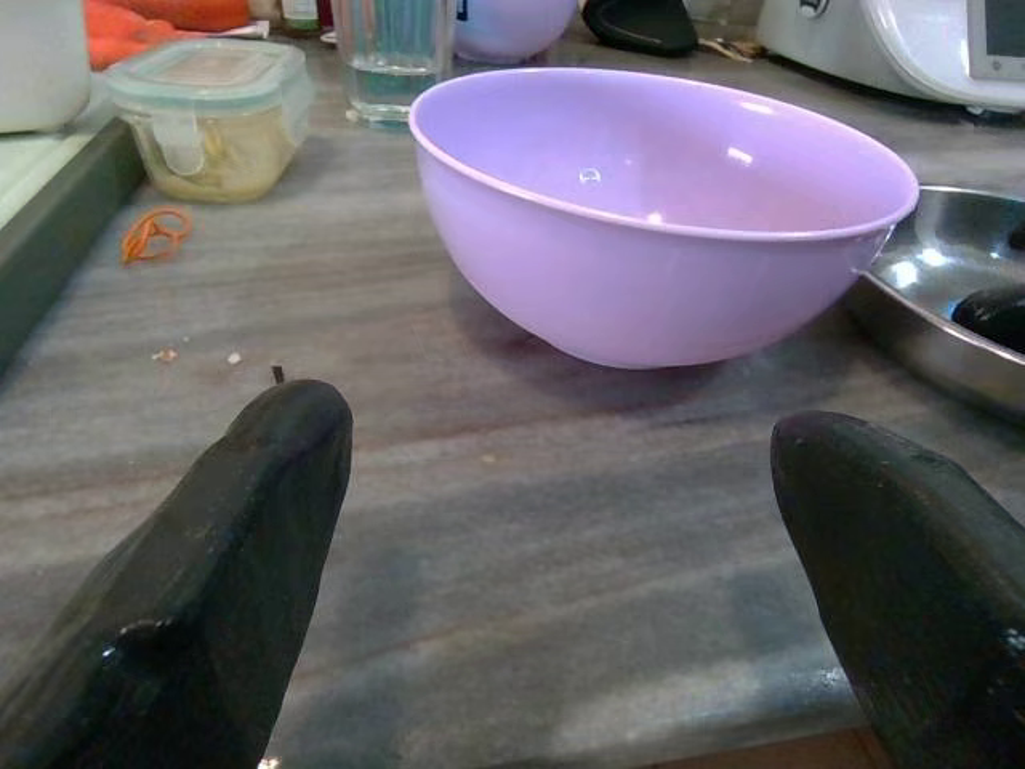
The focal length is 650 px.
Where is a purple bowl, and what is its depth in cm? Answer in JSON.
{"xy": [606, 180], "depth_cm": 25.1}
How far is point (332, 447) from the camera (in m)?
0.090
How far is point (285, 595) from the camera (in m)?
0.074
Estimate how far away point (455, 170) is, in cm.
15.4
